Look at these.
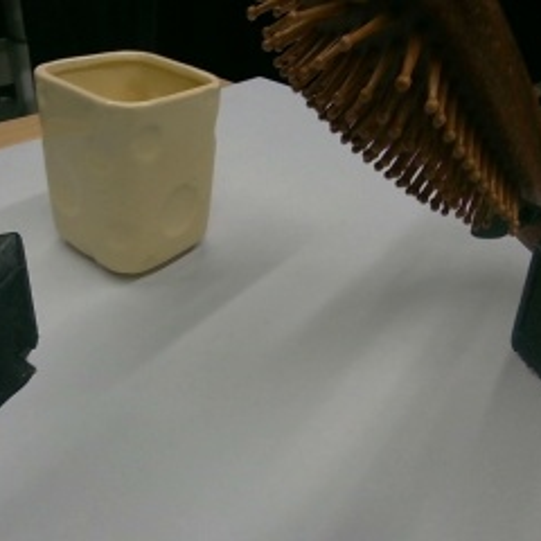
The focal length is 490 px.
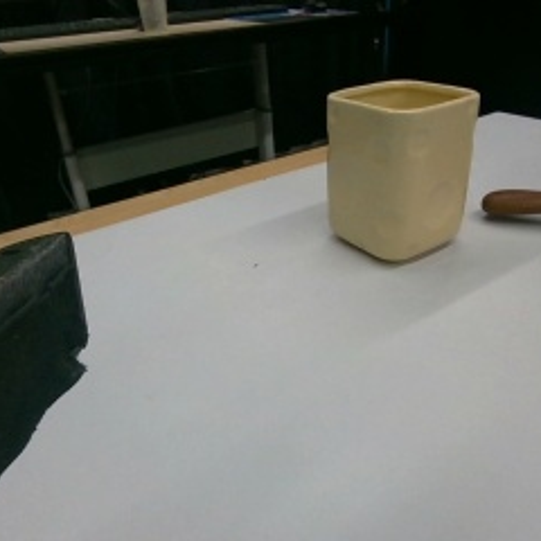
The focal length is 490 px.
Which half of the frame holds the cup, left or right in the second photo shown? right
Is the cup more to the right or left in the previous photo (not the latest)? left
